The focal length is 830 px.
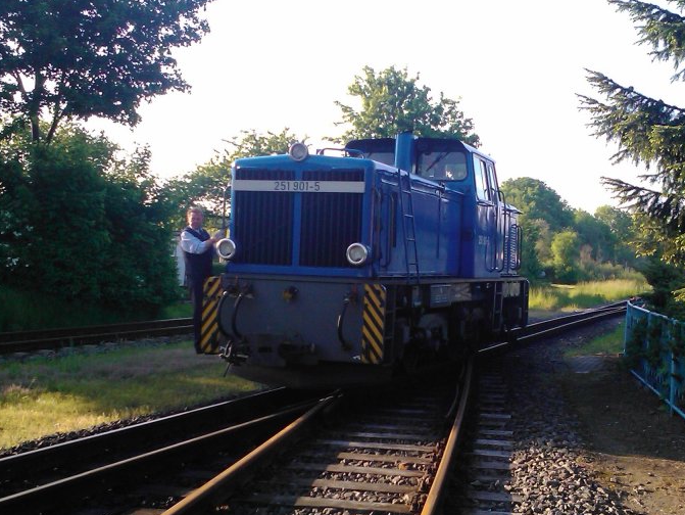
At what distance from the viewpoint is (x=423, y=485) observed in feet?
21.0

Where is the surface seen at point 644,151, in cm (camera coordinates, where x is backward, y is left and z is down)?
(-716, -263, -92)

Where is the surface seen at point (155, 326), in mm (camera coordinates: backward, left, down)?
(-19675, 4425, 1641)

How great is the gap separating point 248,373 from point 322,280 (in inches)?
58.5

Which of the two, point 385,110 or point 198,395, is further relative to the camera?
point 385,110

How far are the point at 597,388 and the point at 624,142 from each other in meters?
5.35

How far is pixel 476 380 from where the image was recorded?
11840mm

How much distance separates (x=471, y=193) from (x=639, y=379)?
3678 millimetres

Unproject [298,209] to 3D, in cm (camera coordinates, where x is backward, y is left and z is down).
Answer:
(-971, 51, -55)

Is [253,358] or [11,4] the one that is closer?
[253,358]

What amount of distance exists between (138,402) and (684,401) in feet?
20.6

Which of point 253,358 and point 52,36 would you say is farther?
point 52,36

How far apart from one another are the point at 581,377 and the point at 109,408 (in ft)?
24.0

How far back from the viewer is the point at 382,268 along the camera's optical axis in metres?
9.54

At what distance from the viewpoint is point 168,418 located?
26.4ft

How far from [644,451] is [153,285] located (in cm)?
1697

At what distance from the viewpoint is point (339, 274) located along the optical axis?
30.9ft

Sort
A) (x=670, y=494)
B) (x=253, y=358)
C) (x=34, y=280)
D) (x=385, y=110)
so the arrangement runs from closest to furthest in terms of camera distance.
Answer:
(x=670, y=494) → (x=253, y=358) → (x=34, y=280) → (x=385, y=110)

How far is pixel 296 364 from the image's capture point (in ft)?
31.0

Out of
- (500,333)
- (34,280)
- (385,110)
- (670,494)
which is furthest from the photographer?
(385,110)

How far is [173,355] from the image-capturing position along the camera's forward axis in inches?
566

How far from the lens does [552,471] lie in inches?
273

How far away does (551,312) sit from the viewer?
33398 millimetres
